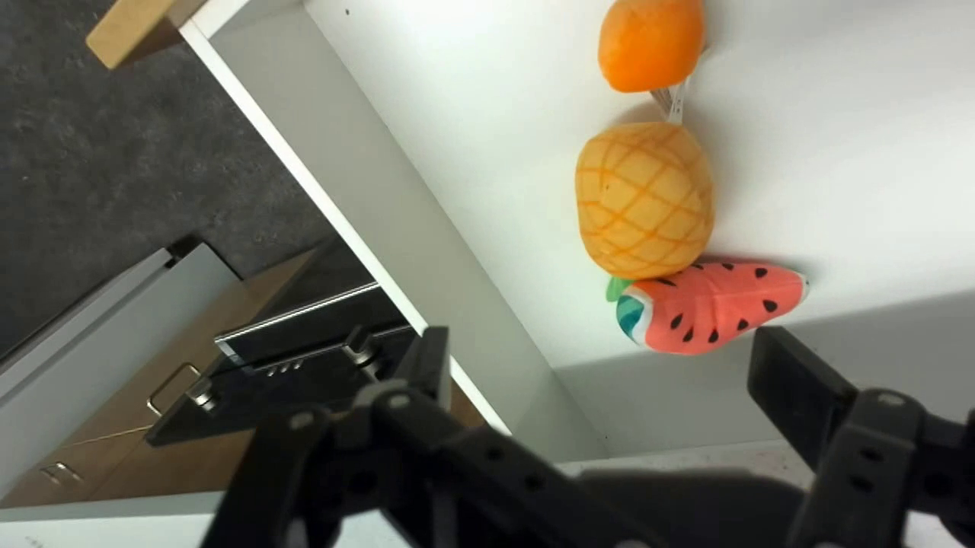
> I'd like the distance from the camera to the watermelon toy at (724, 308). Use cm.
34.8
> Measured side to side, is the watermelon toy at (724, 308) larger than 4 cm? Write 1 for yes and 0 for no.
1
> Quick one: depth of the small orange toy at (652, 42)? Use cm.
26.9
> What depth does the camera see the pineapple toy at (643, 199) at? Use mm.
292
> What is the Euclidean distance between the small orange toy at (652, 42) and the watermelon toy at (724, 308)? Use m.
0.169
